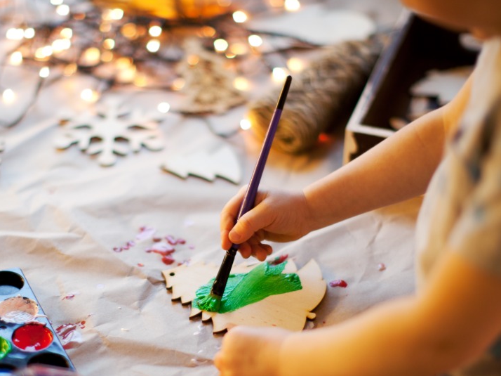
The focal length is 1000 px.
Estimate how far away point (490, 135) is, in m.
0.485
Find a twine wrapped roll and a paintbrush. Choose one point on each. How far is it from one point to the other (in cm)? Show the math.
Twine wrapped roll: pixel (319, 95), depth: about 78.5 cm
Paintbrush: pixel (245, 205), depth: about 64.7 cm
Gap across the image: about 10.7 cm
Depth gap = 78.5 - 64.7 = 13.8 cm
Straight-line distance = sqrt(gap across the image^2 + depth gap^2) = sqrt(10.7^2 + 13.8^2) = 17.5 cm
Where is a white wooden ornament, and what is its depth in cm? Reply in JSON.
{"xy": [255, 312], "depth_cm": 63.3}
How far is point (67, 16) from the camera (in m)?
0.960
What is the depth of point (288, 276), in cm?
65.8
